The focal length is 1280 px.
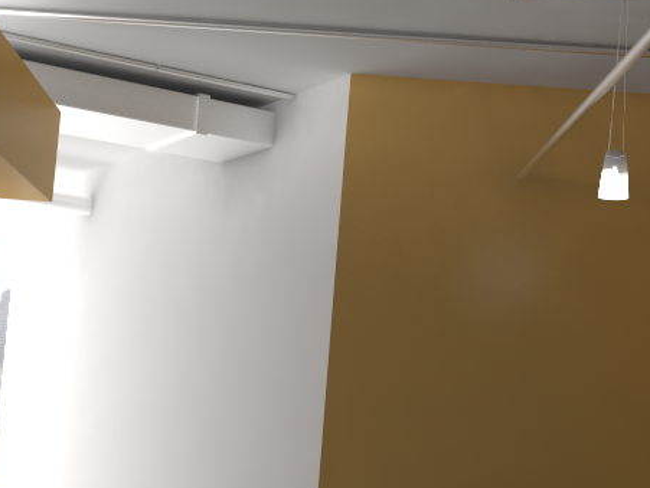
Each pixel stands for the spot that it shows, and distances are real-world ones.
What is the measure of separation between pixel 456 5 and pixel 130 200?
6115 millimetres

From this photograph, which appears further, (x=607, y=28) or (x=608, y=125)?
(x=608, y=125)

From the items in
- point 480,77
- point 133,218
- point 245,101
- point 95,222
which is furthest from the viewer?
point 95,222

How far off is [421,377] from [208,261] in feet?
9.32

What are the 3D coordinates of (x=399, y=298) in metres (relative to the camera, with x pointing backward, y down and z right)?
(-9.76, 0.42, 0.56)

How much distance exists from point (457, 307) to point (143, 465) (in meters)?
4.15

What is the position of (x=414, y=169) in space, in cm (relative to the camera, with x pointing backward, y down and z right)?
(-991, -57, 67)

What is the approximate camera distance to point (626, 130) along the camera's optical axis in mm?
9983

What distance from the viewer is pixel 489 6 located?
8.27m

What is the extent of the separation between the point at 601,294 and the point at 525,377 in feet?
2.80

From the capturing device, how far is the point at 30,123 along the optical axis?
863 centimetres

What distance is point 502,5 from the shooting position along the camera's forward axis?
27.0 feet

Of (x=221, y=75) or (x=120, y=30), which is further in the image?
(x=221, y=75)

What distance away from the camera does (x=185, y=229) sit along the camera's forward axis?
12254 mm

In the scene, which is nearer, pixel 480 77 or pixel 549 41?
pixel 549 41

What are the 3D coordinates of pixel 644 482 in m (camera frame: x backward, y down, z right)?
(-9.62, 1.78, 2.36)

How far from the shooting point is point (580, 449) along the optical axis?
963cm

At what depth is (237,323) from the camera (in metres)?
11.1

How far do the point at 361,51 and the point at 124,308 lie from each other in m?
5.01

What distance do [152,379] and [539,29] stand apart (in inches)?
221

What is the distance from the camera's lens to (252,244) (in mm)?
11005

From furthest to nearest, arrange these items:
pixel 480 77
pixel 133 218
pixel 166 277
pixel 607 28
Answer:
pixel 133 218 > pixel 166 277 > pixel 480 77 > pixel 607 28

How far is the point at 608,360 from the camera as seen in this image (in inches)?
383
